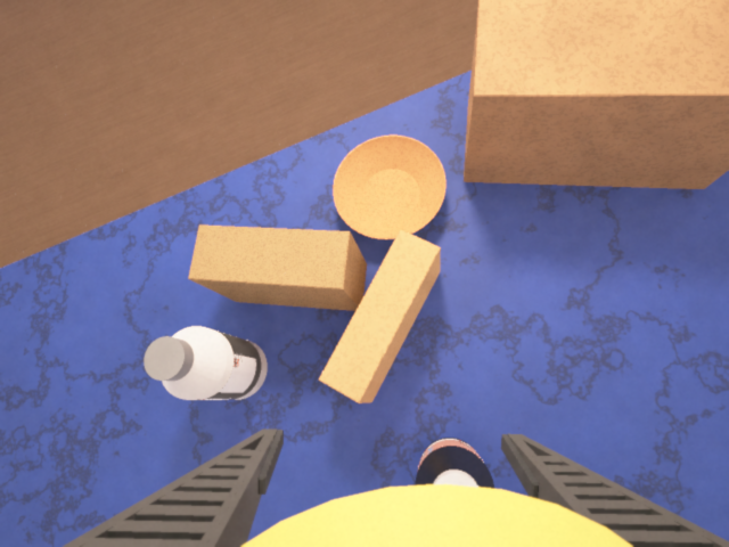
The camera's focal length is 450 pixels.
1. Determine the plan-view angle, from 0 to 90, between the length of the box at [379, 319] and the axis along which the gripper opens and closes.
62 degrees
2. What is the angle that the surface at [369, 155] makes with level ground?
42 degrees
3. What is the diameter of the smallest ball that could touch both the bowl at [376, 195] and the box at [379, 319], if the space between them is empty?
1 centimeter
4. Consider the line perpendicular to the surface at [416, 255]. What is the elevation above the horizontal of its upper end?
90 degrees
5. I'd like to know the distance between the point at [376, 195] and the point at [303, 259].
13 centimeters
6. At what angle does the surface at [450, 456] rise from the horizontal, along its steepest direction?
60 degrees
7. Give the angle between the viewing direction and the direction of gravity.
18 degrees
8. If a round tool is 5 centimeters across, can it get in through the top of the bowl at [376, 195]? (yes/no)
yes
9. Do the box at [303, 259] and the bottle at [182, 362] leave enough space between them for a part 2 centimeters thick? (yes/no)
yes
